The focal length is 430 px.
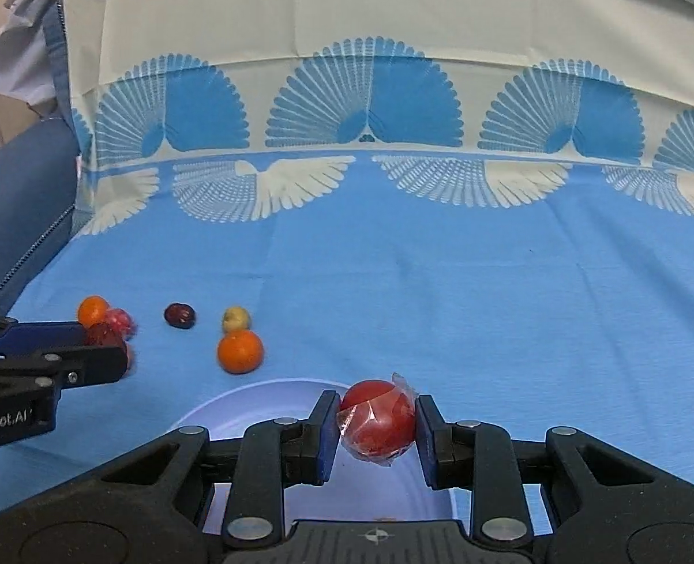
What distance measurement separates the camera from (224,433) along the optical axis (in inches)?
10.85

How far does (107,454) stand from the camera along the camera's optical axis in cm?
27.6

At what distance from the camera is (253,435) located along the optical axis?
0.302 feet

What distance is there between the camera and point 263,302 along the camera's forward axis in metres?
0.397

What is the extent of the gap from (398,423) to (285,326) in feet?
0.824

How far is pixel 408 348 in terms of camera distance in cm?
33.3

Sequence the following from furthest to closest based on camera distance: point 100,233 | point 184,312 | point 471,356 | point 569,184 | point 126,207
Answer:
point 126,207 > point 100,233 > point 569,184 > point 184,312 > point 471,356

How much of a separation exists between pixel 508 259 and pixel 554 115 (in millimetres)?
292

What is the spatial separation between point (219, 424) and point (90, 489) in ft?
0.757

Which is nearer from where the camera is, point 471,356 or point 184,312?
point 471,356

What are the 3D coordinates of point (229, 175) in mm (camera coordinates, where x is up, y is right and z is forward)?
(155, -171, 597)

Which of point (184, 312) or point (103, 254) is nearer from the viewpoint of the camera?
point (184, 312)

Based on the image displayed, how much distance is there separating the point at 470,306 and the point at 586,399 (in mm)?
129

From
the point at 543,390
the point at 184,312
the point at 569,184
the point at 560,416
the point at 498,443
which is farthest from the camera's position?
the point at 569,184

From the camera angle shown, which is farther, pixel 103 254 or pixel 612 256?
pixel 103 254

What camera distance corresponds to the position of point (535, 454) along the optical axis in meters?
0.084

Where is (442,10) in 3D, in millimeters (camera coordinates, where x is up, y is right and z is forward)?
(367, 120, 488)

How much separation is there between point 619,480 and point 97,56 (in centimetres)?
76.0

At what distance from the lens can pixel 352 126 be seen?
57.6 cm

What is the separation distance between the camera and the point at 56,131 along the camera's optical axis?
55.4 cm

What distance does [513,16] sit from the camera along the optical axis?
1.569ft

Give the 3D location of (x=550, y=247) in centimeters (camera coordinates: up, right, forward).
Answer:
(3.8, 20.6, 40.7)

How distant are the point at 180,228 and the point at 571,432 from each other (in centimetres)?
52.5
